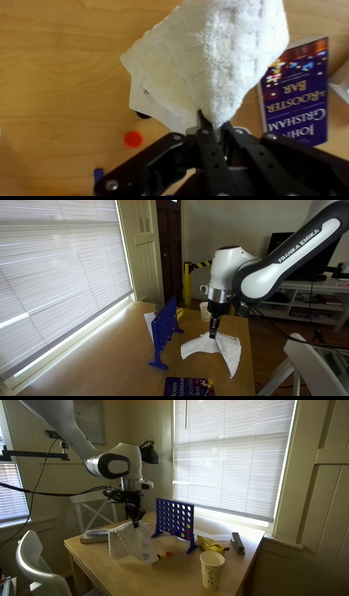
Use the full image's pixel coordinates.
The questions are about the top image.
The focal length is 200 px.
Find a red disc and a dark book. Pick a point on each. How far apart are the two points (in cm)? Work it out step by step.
Red disc: pixel (133, 139), depth ~ 36.7 cm
Dark book: pixel (297, 95), depth ~ 34.7 cm
Gap across the image ~ 29.9 cm
Depth gap = 36.7 - 34.7 = 2.0 cm
Straight-line distance = sqrt(gap across the image**2 + depth gap**2) = sqrt(29.9**2 + 2.0**2) = 30.0 cm
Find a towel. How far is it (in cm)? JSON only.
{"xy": [218, 54], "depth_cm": 13.5}
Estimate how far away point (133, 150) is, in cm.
38.1
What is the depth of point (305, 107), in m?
0.36
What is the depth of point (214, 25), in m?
0.13
